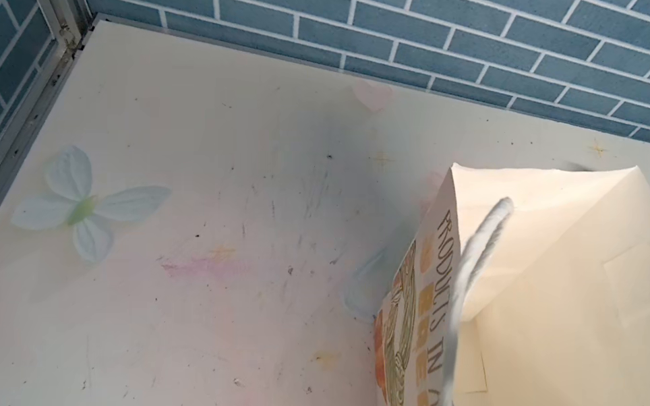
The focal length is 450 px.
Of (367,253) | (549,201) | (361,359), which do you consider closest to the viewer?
(549,201)

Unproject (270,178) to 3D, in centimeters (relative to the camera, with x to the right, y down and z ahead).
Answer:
(-5.3, -2.5, 52.6)

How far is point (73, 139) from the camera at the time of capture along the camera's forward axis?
0.535 metres

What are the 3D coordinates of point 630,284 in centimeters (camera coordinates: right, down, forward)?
(17.8, 4.6, 23.4)

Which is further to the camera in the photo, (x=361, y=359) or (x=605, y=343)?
(x=361, y=359)

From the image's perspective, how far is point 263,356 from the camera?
436 millimetres

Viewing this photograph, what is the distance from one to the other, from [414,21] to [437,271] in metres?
0.393

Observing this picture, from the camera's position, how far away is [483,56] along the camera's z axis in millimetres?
558

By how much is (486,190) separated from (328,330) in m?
0.257

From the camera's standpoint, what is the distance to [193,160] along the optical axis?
1.728 feet

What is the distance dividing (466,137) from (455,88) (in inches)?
3.11

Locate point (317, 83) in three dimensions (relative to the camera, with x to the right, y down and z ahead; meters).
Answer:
(-0.004, -0.139, 0.581)

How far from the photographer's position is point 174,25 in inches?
23.92

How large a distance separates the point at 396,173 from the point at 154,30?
0.333m

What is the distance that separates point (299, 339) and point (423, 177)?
0.225 m

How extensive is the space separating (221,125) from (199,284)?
0.170 meters

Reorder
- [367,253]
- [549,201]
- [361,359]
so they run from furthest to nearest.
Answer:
[367,253] > [361,359] > [549,201]

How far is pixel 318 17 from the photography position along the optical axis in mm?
555

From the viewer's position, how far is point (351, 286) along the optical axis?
0.471 meters

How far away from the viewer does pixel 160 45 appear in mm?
590

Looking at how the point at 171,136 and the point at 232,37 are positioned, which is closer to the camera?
the point at 171,136

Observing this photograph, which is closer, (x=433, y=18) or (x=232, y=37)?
(x=433, y=18)

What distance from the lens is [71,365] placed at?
43.2 cm
